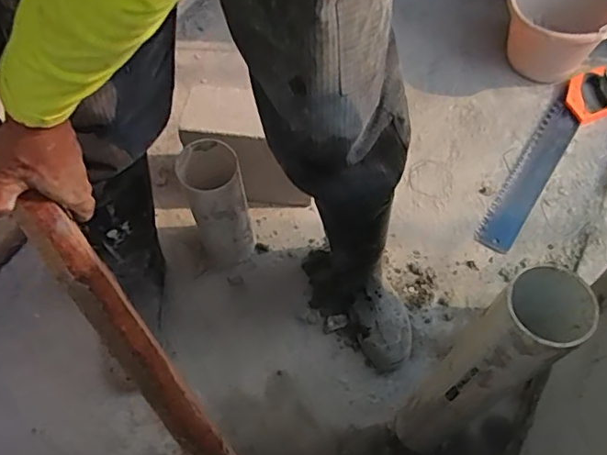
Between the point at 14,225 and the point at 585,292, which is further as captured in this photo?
the point at 14,225

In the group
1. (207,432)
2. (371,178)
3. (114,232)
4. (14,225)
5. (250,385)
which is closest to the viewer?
(207,432)

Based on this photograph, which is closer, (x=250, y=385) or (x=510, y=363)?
(x=510, y=363)

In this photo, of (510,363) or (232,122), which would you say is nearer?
(510,363)

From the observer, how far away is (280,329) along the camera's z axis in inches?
38.12

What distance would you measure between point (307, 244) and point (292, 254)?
5.2 cm

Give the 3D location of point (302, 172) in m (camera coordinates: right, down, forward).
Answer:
(0.000, -0.060, 0.628)

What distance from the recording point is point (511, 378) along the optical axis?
52.4 centimetres

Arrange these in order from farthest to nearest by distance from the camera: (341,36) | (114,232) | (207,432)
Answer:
(114,232)
(207,432)
(341,36)

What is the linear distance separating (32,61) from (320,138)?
0.880ft

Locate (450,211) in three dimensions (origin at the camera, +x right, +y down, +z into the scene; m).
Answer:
(0.300, -0.030, 1.122)

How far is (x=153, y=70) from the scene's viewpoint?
24.50 inches

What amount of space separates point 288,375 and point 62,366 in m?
0.38

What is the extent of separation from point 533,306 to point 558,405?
1.105ft

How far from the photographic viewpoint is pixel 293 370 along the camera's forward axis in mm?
938

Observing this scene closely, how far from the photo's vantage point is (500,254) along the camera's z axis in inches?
42.09

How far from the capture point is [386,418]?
879 millimetres

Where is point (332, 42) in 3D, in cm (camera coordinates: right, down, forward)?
(2.8, -16.8, 52.3)

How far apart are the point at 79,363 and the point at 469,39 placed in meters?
1.19

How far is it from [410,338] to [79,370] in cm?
55.8

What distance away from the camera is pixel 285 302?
0.98 meters

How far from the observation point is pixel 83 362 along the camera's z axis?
93.5cm

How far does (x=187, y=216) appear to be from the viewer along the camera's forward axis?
1.10 m
